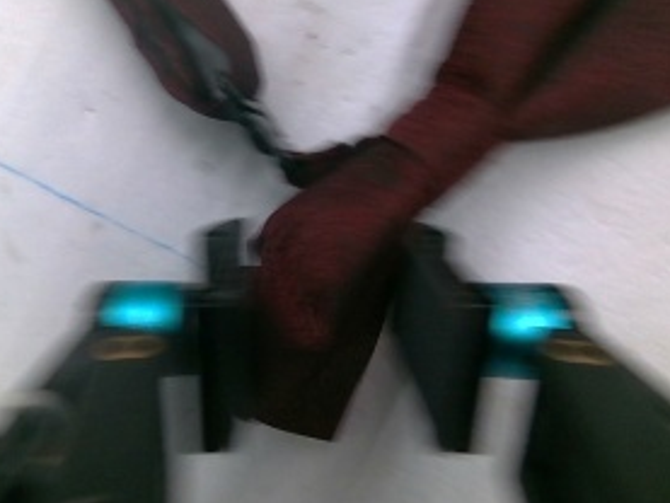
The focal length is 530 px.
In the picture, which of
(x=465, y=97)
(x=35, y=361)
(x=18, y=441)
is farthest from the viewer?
(x=35, y=361)

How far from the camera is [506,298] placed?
0.254 ft

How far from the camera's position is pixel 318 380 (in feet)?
0.32

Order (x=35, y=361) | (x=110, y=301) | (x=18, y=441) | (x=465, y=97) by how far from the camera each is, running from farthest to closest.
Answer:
(x=35, y=361) → (x=465, y=97) → (x=110, y=301) → (x=18, y=441)

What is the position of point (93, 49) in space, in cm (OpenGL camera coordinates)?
(-5.5, 4.6, -11.3)

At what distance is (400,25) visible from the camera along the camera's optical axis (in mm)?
116

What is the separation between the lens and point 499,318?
75 mm

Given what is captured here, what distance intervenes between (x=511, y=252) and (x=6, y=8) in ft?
0.42

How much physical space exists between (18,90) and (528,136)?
11.0 cm

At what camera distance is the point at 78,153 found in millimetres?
113

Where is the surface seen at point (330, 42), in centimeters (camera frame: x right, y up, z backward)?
(-0.1, 4.6, -11.5)

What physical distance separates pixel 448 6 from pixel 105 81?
0.08m

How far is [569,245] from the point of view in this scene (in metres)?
0.12

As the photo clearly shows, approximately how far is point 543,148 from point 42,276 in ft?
0.38

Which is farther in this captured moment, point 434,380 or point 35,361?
point 35,361

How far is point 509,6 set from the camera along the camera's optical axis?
90 millimetres

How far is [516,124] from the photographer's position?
0.306 ft

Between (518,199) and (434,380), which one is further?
(518,199)

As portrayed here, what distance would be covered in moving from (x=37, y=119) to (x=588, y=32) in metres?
0.11

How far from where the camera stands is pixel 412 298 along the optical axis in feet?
0.29

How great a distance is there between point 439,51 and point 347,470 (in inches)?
3.67

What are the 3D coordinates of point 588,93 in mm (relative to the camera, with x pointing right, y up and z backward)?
(42, 27, -92)

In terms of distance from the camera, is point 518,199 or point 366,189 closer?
point 366,189
